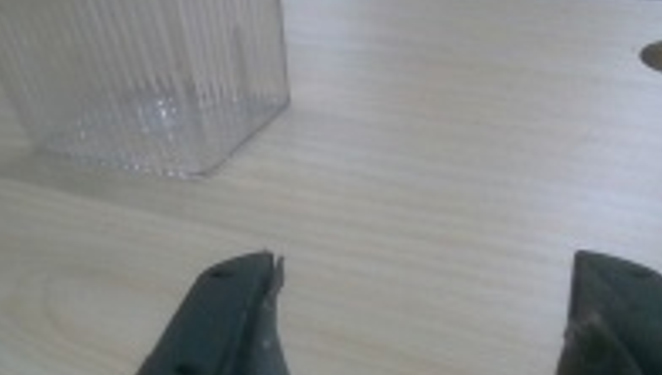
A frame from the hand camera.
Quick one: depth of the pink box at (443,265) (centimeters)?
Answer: I don't see any pink box in this image.
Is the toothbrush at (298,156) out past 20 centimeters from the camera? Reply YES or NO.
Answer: I can't answer that: there isn't a toothbrush in the photo.
